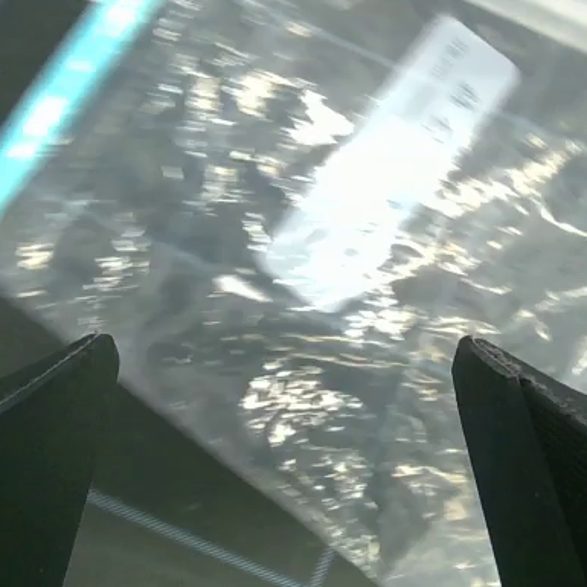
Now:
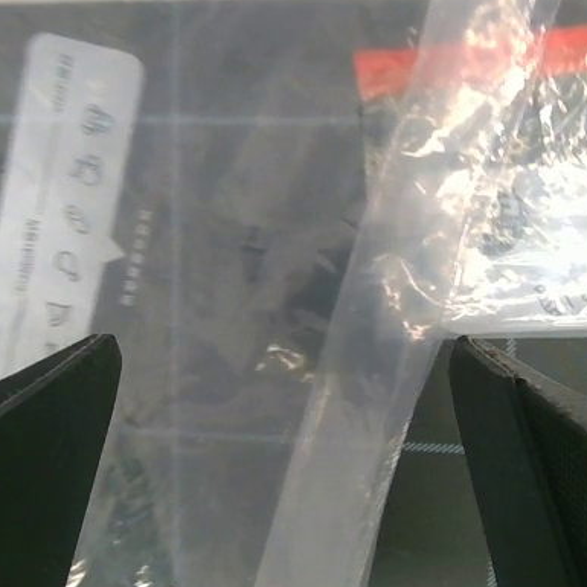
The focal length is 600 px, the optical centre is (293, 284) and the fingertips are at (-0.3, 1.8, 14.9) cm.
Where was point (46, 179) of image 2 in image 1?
[404, 121]
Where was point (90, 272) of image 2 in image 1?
[408, 205]
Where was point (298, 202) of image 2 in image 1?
out of view
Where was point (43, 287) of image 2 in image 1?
[364, 203]
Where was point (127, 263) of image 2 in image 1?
[438, 211]
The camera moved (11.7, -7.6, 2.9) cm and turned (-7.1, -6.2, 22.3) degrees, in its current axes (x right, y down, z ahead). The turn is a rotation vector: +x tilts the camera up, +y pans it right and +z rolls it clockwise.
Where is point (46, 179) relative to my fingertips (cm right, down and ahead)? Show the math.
In image 1: (404, 121)
Lens distortion: small
With the camera's turn undone = (404, 121) rotated by (7.1, 6.2, -22.3) degrees = (387, -10)
Disparity in x = 387 − 46 = 341 px
Pixels from centre = 387 − 293 = 94 px
Depth = (focal length × move right − pixels from centre × move ahead) ÷ disparity = (600 × 11.7 − 94 × 2.9) ÷ 341 = (7020 − 272.6) ÷ 341 = 6747.4 ÷ 341 = 19.8 cm
Right of the camera = (x − centre x) × depth ÷ focal length = (46 − 293) × 19.8 ÷ 600 = -8.2 cm
Down from the camera = (y − centre y) × depth ÷ focal length = (179 − 284) × 19.8 ÷ 600 = -3.5 cm
From the fingertips = (right, down, depth) − fingertips = (-8.2, -3.5, 19.8) − (-0.3, 1.8, 14.9) = (-7.9, -5.3, 4.9) cm
Is that point where the fingertips would close? no
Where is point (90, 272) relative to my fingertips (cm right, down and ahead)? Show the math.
In image 1: (408, 205)
Lens distortion: small
With the camera's turn undone = (408, 205) rotated by (7.1, 6.2, -22.3) degrees = (424, 73)
Disparity in x = 424 − 90 = 334 px
Pixels from centre = 424 − 293 = 131 px
Depth = (focal length × move right − pixels from centre × move ahead) ÷ disparity = (600 × 11.7 − 131 × 2.9) ÷ 334 = (7020 − 379.9) ÷ 334 = 6640.1 ÷ 334 = 19.9 cm
Right of the camera = (x − centre x) × depth ÷ focal length = (90 − 293) × 19.9 ÷ 600 = -6.7 cm
Down from the camera = (y − centre y) × depth ÷ focal length = (272 − 284) × 19.9 ÷ 600 = -0.4 cm
From the fingertips = (right, down, depth) − fingertips = (-6.7, -0.4, 19.9) − (-0.3, 1.8, 14.9) = (-6.4, -2.2, 5.0) cm
Is that point where the fingertips would close? no
